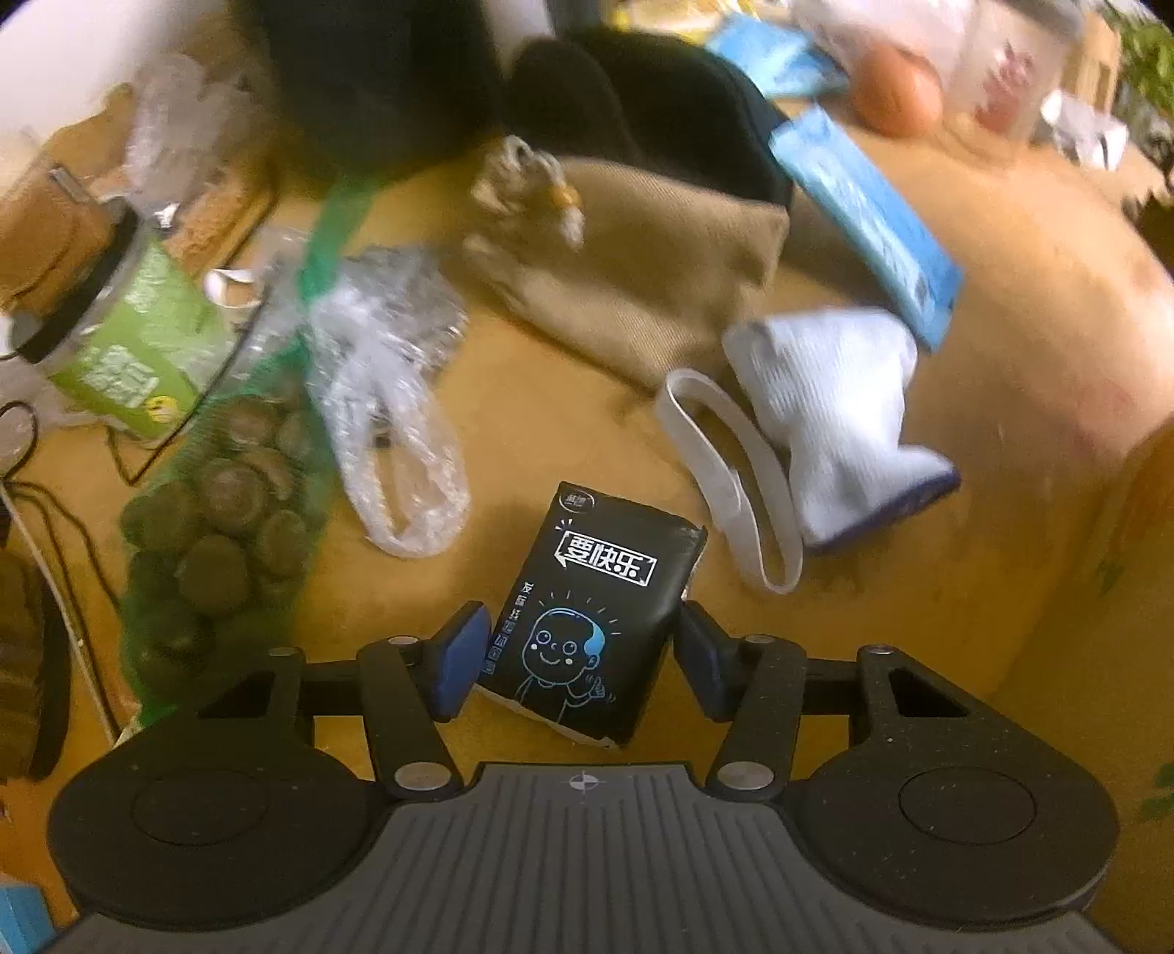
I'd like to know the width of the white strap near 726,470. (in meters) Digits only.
0.030
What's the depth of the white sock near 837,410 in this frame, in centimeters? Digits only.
16.2
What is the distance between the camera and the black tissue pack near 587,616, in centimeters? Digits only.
14.1
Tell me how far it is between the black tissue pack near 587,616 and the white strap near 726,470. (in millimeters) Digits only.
80
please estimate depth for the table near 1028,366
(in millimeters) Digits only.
209
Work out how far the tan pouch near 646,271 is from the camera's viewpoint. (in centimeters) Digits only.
19.6
